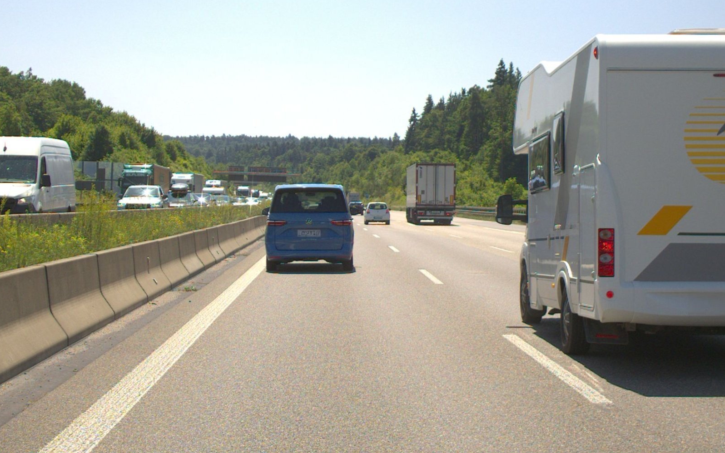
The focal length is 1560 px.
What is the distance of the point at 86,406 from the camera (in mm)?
11322

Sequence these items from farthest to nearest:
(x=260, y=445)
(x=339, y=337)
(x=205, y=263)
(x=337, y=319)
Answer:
1. (x=205, y=263)
2. (x=337, y=319)
3. (x=339, y=337)
4. (x=260, y=445)

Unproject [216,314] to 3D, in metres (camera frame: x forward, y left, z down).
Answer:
(19.68, 1.84, 1.11)

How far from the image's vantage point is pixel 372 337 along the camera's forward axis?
16.8 meters

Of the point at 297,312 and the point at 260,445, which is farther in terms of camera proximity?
the point at 297,312

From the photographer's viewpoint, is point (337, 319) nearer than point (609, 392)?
No

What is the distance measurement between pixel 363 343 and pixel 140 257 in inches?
273

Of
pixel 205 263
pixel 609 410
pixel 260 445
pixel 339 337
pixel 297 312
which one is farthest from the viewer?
pixel 205 263

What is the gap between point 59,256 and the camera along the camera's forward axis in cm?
1709

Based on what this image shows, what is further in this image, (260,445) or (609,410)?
(609,410)

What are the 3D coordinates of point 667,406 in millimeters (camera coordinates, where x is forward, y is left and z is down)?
(11453, -2234, 1310)

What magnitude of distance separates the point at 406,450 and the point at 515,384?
3568mm

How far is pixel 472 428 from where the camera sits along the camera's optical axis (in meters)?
10.3

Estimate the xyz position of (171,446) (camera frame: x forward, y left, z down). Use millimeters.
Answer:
(9422, 1156, 1324)

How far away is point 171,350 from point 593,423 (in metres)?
5.78

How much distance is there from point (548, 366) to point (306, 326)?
15.2ft

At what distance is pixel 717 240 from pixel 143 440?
4.87 meters

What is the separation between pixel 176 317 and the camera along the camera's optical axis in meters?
19.4

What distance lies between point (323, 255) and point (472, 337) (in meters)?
14.5

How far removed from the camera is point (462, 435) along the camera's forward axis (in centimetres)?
1001

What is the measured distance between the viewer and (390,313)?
19.9 meters

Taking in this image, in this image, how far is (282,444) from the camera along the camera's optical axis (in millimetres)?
9559

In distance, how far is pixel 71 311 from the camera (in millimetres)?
16256
